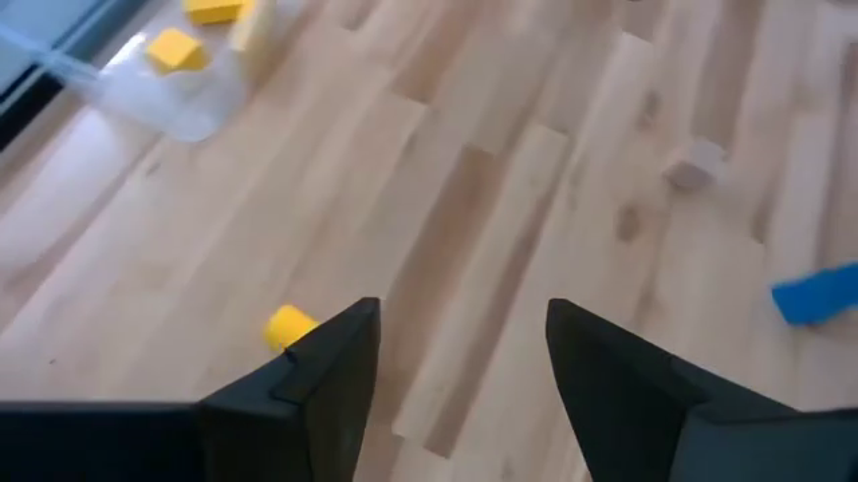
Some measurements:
> To reach the block at pixel 288,326, does the gripper need to move down or up in the image?
[A] down [B] up
[A]
> From the camera's view, to reach the block at pixel 288,326, which way must the plain wood cube at pixel 696,166 travel horizontally?
[A] left [B] right
[A]
> Say whether the block at pixel 288,326 appears up or down from the plain wood cube at pixel 696,166 in the image.
[A] up [B] down
[B]
